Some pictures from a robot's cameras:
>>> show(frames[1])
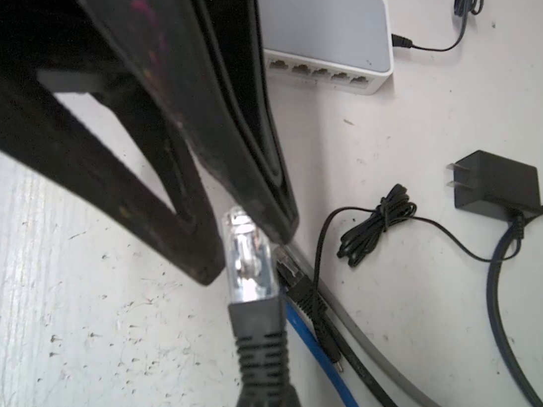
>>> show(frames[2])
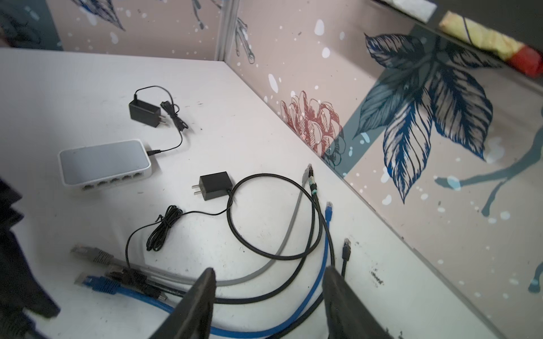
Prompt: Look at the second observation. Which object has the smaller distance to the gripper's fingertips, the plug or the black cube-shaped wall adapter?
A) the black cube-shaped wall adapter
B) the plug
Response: B

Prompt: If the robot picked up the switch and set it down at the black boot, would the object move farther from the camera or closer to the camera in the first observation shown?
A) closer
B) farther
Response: A

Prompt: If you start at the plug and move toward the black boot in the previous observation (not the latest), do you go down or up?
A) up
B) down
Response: B

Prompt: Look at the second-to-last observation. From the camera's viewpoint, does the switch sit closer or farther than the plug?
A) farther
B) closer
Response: A

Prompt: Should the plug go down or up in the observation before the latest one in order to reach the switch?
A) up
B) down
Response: A

